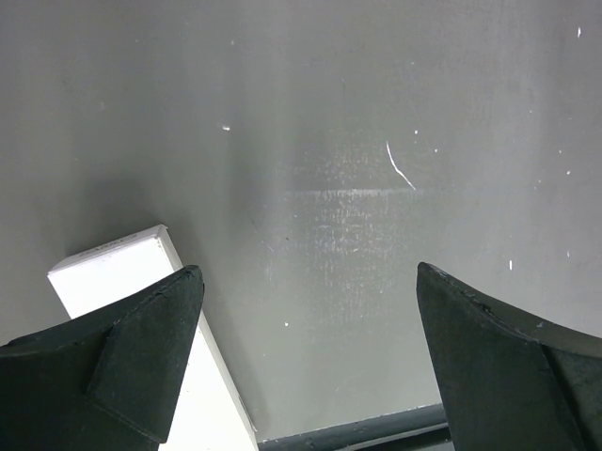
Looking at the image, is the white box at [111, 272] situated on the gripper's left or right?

left

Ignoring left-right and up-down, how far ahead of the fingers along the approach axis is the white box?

approx. 0.8 inches

